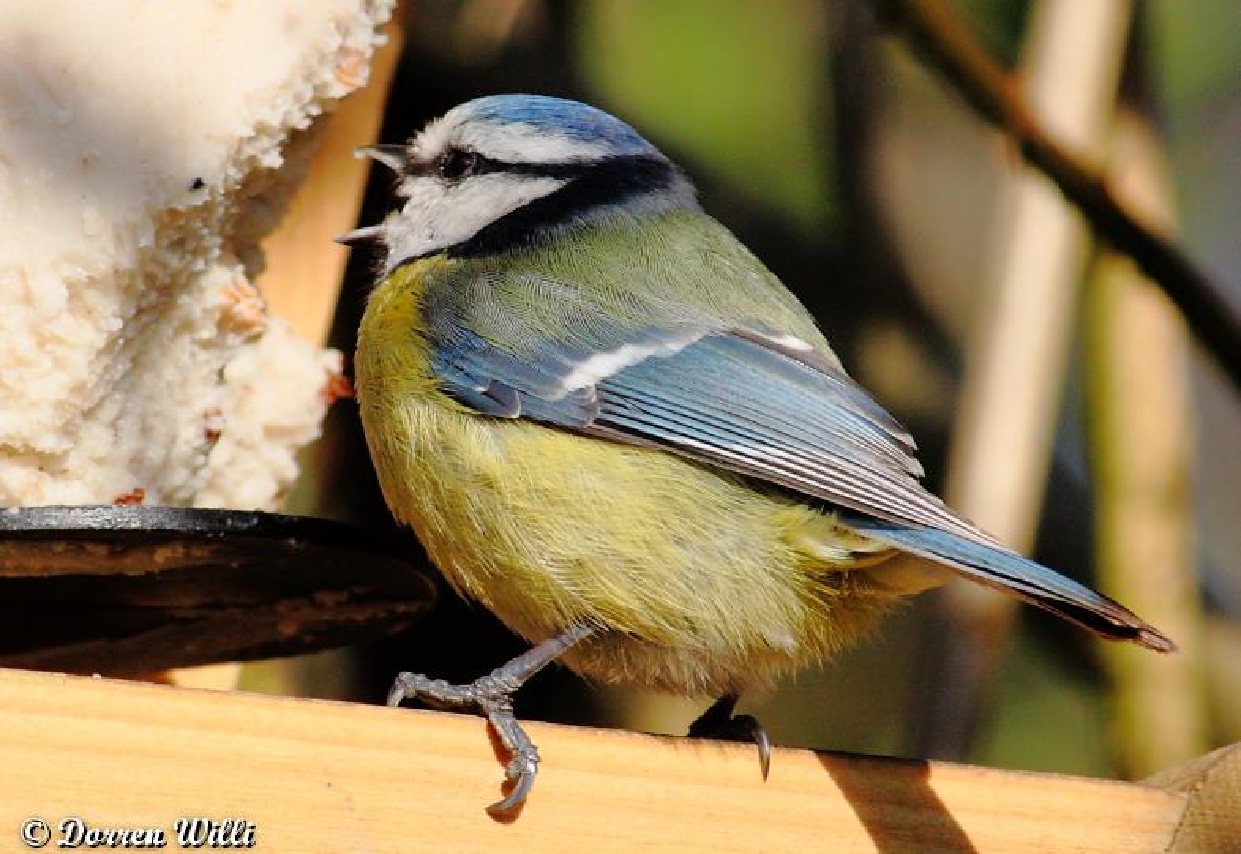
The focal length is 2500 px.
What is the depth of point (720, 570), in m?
0.277
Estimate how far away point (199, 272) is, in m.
0.286
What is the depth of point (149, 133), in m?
0.268
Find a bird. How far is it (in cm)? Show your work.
Pixel: (635, 430)
Opposite edges: (363, 152), (1166, 651)
Apparent span = √((1166 − 363)² + (651 − 152)²) = 945 px
Actual span ≈ 10.8 cm
Depth = focal length × actual span ÷ apparent span = 2500 × 10.8 ÷ 945 = 28.6 cm
